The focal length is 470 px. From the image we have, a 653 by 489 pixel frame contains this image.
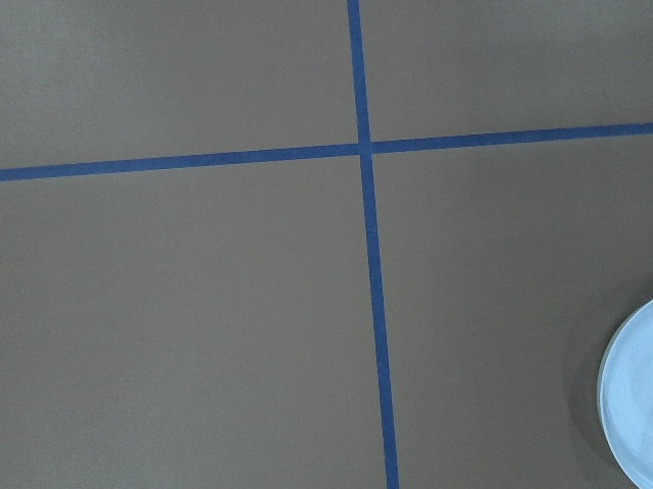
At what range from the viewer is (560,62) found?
1.295 ft

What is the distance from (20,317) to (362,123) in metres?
0.317

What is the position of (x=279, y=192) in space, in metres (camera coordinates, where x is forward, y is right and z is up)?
(0.387, -0.039, 0.045)

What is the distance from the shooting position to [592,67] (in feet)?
1.297

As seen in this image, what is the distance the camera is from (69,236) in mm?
382

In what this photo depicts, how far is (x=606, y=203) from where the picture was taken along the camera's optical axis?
1.284ft

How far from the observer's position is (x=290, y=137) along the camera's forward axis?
38.8 cm

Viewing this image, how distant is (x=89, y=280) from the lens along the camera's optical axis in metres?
0.381

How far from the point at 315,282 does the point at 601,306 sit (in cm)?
23.5

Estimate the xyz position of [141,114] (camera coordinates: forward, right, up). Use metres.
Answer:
(0.387, -0.151, 0.108)

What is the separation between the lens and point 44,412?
37.7cm

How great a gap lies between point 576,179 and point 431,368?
0.197 metres

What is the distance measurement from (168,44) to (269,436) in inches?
12.98

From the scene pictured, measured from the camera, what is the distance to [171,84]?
1.273 ft

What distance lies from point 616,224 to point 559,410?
0.160 meters

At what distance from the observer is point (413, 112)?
15.40 inches

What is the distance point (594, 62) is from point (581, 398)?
10.99 inches

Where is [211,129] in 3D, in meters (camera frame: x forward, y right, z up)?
(0.387, -0.094, 0.096)
